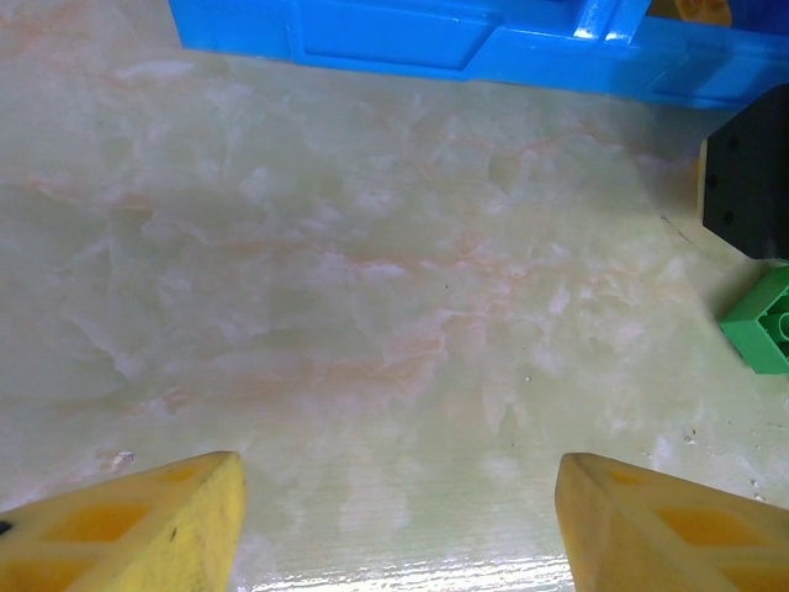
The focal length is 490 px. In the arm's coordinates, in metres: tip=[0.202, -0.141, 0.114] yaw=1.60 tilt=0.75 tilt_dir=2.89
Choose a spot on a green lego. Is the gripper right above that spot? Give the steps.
Green lego: pixel (757, 323)
Where the gripper would land: (337, 419)
Error right in the picture ≈ 0.185 m
Error up in the picture ≈ 0.043 m
Picture right, in the arm's axes = (cos(yaw), sin(yaw)) = (cos(1.60), sin(1.60)) = (-0.029, 1.000)
Picture up, in the arm's axes = (-sin(yaw), cos(yaw)) = (-1.000, -0.029)
Move = error right × picture right + error up × picture up = 0.185 × (-0.029, 1.000) + 0.043 × (-1.000, -0.029) = (-0.048, 0.184) m
Goal = tip + move = (0.202, -0.141) + (-0.048, 0.184) = (0.154, 0.043) m
Distance to move = √((-0.048)² + 0.184²) = 0.190 m
Lined up (within 0.02 m)? 0.190 ≥ 0.02, so no
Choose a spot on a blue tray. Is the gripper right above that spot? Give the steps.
Blue tray: pixel (596, 46)
Where the gripper would land: (337, 419)
Error right in the picture ≈ 0.086 m
Error up in the picture ≈ 0.141 m
Picture right, in the arm's axes = (cos(yaw), sin(yaw)) = (cos(1.60), sin(1.60)) = (-0.029, 1.000)
Picture up, in the arm's axes = (-sin(yaw), cos(yaw)) = (-1.000, -0.029)
Move = error right × picture right + error up × picture up = 0.086 × (-0.029, 1.000) + 0.141 × (-1.000, -0.029) = (-0.143, 0.082) m
Goal = tip + move = (0.202, -0.141) + (-0.143, 0.082) = (0.059, -0.059) m
Distance to move = √((-0.143)² + 0.082²) = 0.165 m
Lined up (within 0.02 m)? 0.165 ≥ 0.02, so no
